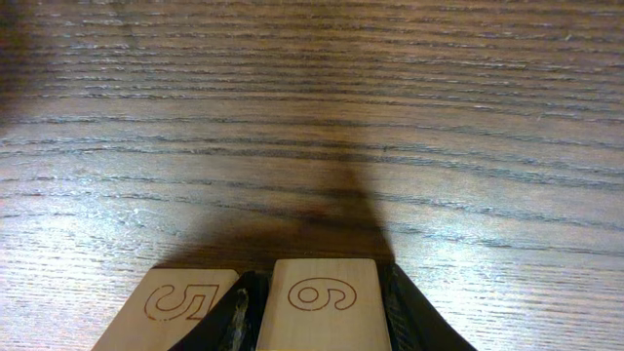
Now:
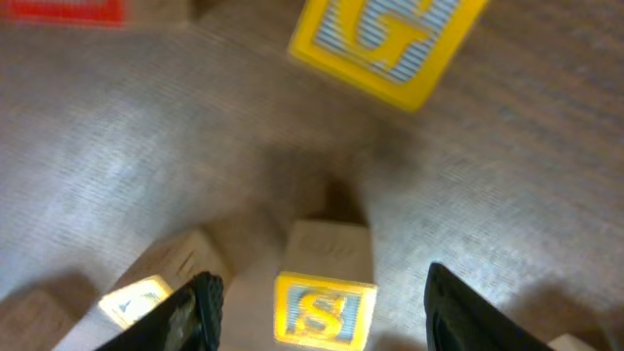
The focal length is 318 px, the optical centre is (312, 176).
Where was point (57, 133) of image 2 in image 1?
out of view
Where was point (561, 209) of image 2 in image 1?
out of view
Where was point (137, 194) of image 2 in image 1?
out of view
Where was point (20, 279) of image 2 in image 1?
out of view
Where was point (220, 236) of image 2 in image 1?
out of view
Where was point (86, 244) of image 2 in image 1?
out of view
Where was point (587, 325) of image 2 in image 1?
out of view
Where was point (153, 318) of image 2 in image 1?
on the gripper
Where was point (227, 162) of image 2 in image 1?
out of view
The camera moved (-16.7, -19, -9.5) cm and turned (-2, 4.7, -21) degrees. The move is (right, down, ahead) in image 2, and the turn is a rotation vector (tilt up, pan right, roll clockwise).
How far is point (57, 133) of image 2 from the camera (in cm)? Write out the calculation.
Match in image 1: out of view, so can't triangulate
Depth by eye ≈ 12.5 cm
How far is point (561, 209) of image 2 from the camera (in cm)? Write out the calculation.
Match in image 1: out of view, so can't triangulate
Depth by eye ≈ 11.0 cm
